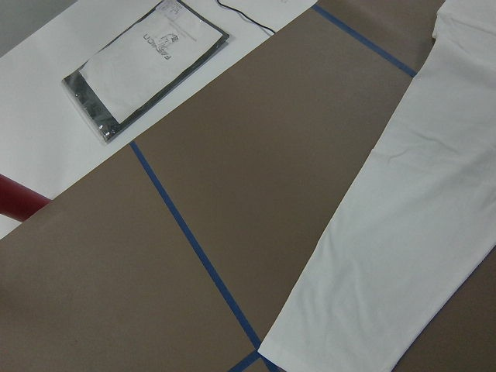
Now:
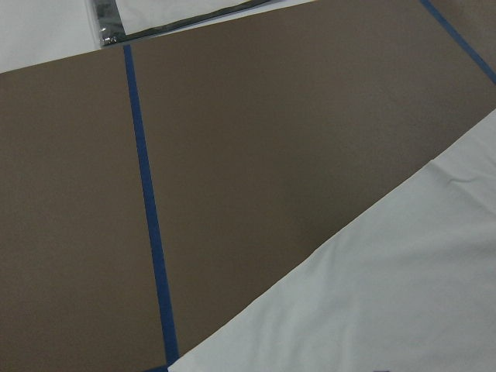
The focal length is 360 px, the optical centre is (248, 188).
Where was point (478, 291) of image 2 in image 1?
[429, 228]
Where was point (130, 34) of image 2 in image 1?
[122, 122]
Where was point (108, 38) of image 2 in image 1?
[107, 132]
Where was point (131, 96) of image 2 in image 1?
[153, 182]
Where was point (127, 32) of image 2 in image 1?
[120, 121]
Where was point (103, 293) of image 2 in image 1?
[197, 322]
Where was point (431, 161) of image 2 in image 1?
[372, 150]
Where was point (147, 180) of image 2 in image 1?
[192, 238]
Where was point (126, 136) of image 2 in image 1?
[164, 212]
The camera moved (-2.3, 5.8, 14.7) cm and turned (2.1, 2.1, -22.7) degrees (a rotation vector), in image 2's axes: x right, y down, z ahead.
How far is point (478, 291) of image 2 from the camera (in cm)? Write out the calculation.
Same point in image 1: (429, 228)
Lens distortion: small
Without the rotation = (429, 228) rotated by (-2.1, -2.1, 22.7) degrees = (383, 304)
Shift in x = 383 − 478 = -95 px
Pixels from centre = 383 − 248 = 135 px
Depth = (focal length × move right − pixels from centre × move ahead) / shift = (360 × (-2.3) − 135 × 14.7) / (-95) = (-828 − 1984.5) / (-95) = -2812.5 / (-95) = 29.6 cm
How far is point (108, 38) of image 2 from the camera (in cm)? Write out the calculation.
Same point in image 1: (107, 132)
Lens distortion: small
Without the rotation = (107, 132) rotated by (-2.1, -2.1, 22.7) degrees = (123, 92)
Shift in y = 92 − 38 = 54 px
Pixels from centre = 92 − 188 = -96 px
Depth = (focal length × move down − pixels from centre × move ahead) / shift = (360 × 5.8 − (-96) × 14.7) / 54 = (2088 − (-1411.2)) / 54 = 3499.2 / 54 = 64.8 cm
